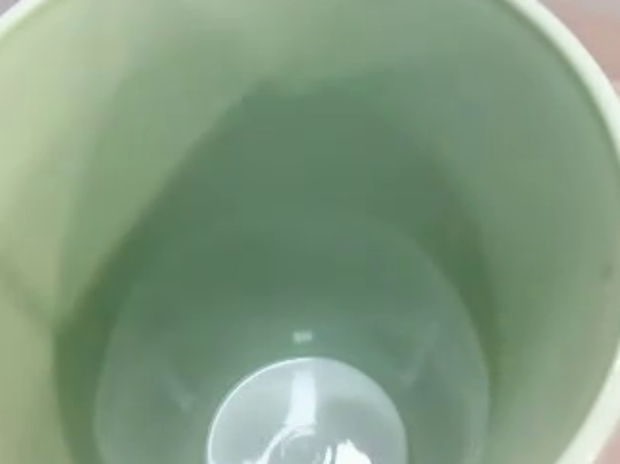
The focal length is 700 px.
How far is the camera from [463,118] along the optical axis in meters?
0.109

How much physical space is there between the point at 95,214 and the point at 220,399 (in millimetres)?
68

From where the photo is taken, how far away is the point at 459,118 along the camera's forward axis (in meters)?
0.110

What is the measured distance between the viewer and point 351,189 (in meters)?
0.134

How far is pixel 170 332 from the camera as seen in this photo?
0.484 feet

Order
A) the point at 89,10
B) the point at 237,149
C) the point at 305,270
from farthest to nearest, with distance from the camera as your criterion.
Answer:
the point at 305,270
the point at 237,149
the point at 89,10

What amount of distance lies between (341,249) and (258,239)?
0.058 feet

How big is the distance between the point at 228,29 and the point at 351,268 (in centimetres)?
6.4

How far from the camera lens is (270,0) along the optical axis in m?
0.106

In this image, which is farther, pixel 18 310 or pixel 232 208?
pixel 232 208

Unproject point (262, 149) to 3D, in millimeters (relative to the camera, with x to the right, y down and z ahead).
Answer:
(-9, -15, 128)

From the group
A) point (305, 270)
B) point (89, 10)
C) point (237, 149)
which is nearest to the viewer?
point (89, 10)

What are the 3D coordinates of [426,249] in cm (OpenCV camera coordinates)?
(2.3, 0.4, 13.6)

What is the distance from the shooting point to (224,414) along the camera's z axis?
0.168 metres

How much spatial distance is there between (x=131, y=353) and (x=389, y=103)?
0.239ft

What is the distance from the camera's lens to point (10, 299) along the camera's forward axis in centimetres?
10.5

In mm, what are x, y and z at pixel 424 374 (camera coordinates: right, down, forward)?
(26, 32, 155)

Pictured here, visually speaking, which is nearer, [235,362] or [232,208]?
[232,208]

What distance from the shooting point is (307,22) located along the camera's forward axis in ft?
0.358

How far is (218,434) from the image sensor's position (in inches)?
6.54

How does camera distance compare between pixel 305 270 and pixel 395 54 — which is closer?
pixel 395 54
